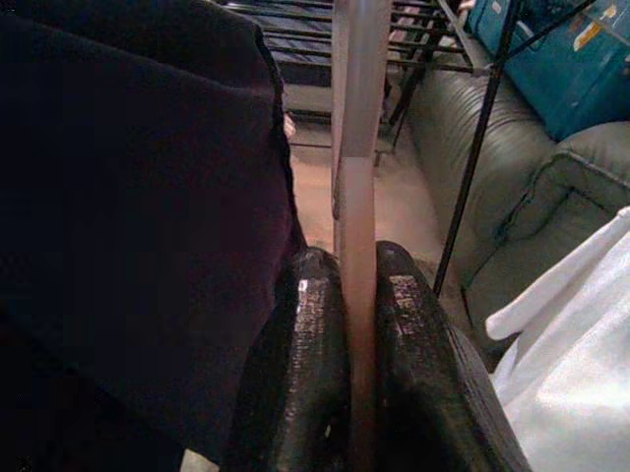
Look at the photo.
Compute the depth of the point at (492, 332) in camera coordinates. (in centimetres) Close to 61.2 cm.
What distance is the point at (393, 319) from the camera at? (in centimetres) Roughly 6.5 cm from the viewpoint.
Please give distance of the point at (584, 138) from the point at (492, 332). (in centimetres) I'd say 32.3 cm.
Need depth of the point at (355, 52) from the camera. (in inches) It's 2.7 in away.
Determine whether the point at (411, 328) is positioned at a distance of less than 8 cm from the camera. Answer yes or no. yes
